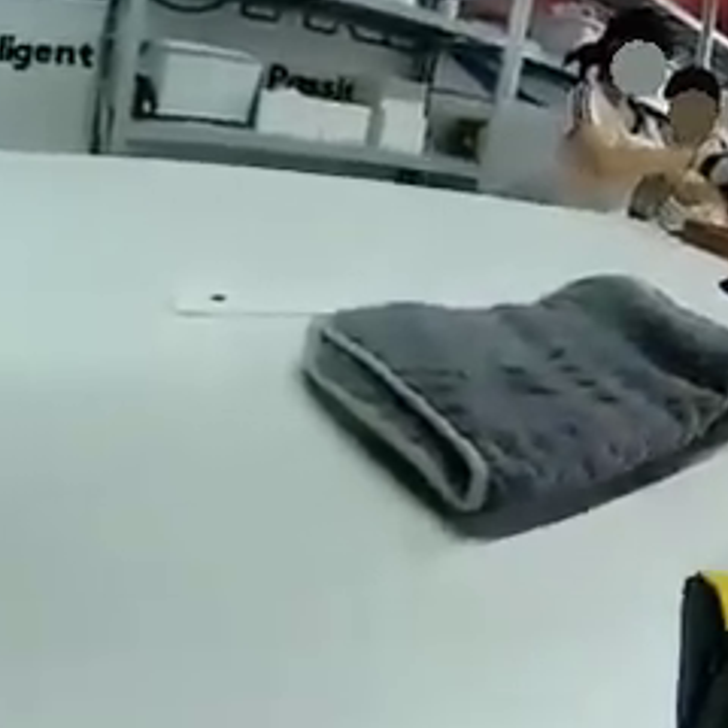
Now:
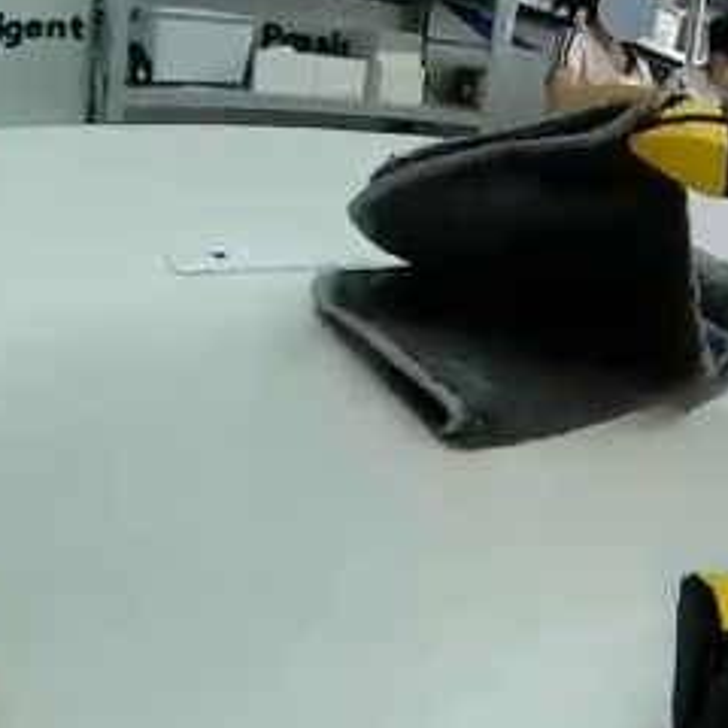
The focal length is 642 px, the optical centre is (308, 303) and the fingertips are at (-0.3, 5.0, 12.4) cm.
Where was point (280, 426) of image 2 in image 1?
[277, 469]
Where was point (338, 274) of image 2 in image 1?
[339, 323]
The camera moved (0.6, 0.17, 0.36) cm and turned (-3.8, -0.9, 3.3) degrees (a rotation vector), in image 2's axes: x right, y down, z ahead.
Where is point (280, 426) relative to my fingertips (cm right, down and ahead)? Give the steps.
Match in image 1: (277, 469)
Lens distortion: small
Corrected for the turn = (277, 469) rotated by (3.8, 0.9, -3.3) degrees = (296, 425)
Parallax in x = 296 - 280 = 16 px
Pixels from centre = 296 - 308 = -12 px
Depth = (focal length * move right - pixels from centre * move ahead) / parallax = (642 * 0.6 - (-12) * 0.36) / 16 = (385.2 - (-4.32)) / 16 = 389.52 / 16 = 24.3 cm
Right of the camera = (x - centre x) * depth / focal length = (280 - 308) * 24.3 / 642 = -1.1 cm
Down from the camera = (y - centre y) * depth / focal length = (426 - 303) * 24.3 / 642 = 4.7 cm
Offset = (right, down, depth) - fingertips = (-1.1, 4.7, 24.3) - (-0.3, 5.0, 12.4) = (-0.8, -0.3, 11.9) cm
Between the fingers? no
